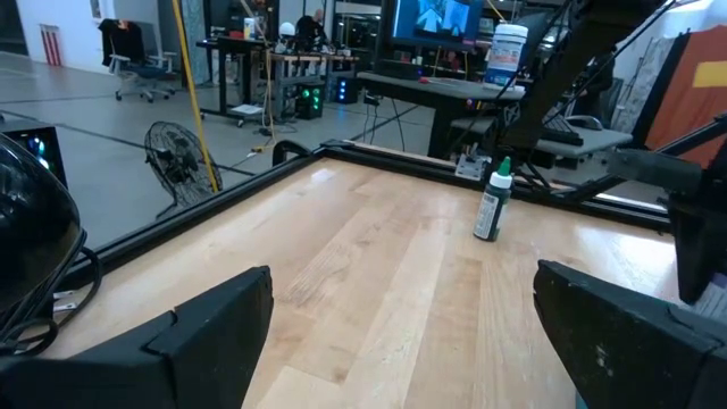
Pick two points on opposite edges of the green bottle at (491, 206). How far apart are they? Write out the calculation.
Actual size ~ 12.1 cm
Opposite edges: (482, 238), (508, 157)
Size in pixels = sqrt((508 - 482)**2 + (238 - 157)**2) = 85 px
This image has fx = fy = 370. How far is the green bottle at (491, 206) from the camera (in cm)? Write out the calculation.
Depth = focal length * actual size / size in pixels = 370 * 12.1 / 85 = 52.7 cm
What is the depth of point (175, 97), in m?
4.814
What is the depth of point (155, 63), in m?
4.524
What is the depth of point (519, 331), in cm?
35.6
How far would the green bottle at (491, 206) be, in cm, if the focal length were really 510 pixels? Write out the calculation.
Depth = focal length * actual size / size in pixels = 510 * 12.1 / 85 = 72.6 cm
